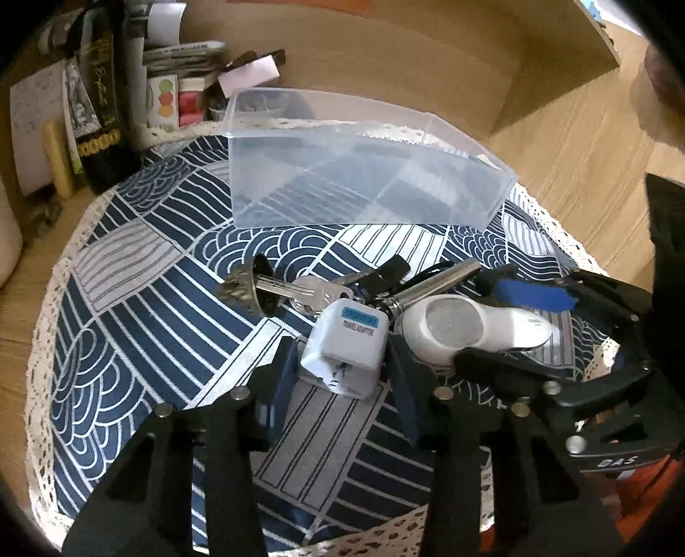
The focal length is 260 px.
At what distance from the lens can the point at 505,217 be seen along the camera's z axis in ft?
0.996

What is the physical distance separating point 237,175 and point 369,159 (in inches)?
3.29

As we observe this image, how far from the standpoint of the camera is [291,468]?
0.090 metres

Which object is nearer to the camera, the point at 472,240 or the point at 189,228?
the point at 189,228

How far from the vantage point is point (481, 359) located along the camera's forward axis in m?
0.102

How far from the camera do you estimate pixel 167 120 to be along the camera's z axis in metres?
0.212

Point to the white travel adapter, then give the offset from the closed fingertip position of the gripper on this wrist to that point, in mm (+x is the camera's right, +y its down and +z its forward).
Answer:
[346,345], offset (2, -9, -31)

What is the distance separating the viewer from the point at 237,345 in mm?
124

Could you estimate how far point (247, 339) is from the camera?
0.417 ft

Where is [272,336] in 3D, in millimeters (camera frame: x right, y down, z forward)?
(-36, 31, 132)

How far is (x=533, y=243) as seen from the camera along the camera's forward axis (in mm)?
268

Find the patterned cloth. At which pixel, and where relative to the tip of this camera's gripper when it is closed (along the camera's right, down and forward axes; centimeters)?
(141, 317), offset (-11.1, -1.3, -1.7)

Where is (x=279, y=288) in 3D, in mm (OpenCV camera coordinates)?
(-34, 6, 138)

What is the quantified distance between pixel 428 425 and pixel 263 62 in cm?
36.4

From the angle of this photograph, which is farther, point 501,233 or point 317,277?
point 501,233

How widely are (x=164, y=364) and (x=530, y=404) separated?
0.168m

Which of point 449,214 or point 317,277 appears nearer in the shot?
point 317,277

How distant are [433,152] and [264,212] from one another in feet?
0.412

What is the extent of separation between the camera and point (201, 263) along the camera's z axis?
0.490ft

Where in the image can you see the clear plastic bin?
(355, 171)
